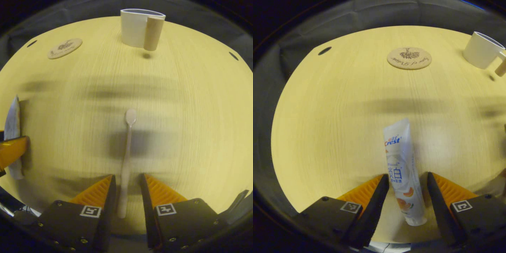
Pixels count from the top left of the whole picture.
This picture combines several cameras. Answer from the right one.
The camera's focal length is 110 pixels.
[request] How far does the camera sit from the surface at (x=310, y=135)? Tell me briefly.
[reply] Along the camera's viewing axis, the surface at (x=310, y=135) is 19.5 cm out.
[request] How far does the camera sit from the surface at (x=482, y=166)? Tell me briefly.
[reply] Along the camera's viewing axis, the surface at (x=482, y=166) is 11.4 cm out.
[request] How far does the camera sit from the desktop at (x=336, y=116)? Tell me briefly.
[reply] Along the camera's viewing axis, the desktop at (x=336, y=116) is 19.0 cm out.
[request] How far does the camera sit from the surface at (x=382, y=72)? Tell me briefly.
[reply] Along the camera's viewing axis, the surface at (x=382, y=72) is 19.7 cm out.
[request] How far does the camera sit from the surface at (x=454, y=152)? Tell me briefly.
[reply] Along the camera's viewing axis, the surface at (x=454, y=152) is 13.4 cm out.
